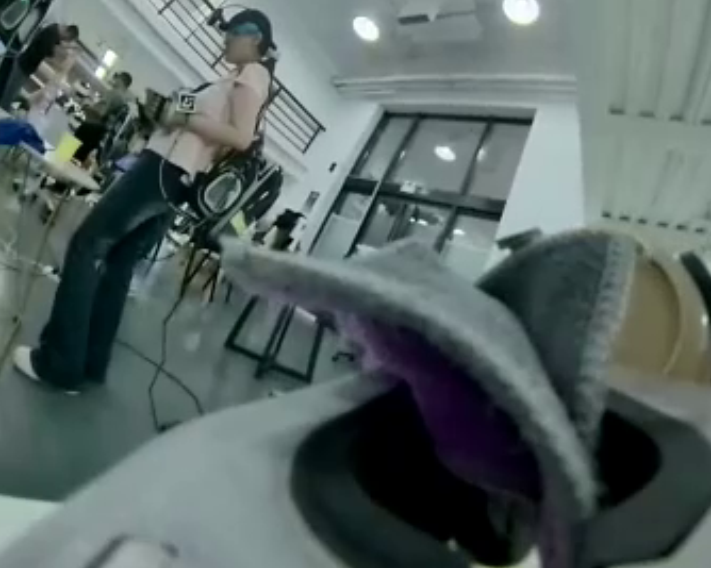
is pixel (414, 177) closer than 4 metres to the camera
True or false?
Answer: False.
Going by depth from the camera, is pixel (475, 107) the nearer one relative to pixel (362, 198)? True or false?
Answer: True.
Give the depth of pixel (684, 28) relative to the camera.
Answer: 0.76 metres.
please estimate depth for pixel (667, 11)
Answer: 0.75 metres.
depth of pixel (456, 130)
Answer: 5.37 metres.
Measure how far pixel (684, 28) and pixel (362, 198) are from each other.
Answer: 5.63 metres.
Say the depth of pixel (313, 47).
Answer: 6.09 metres.
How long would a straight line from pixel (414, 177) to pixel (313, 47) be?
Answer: 3.79 metres.
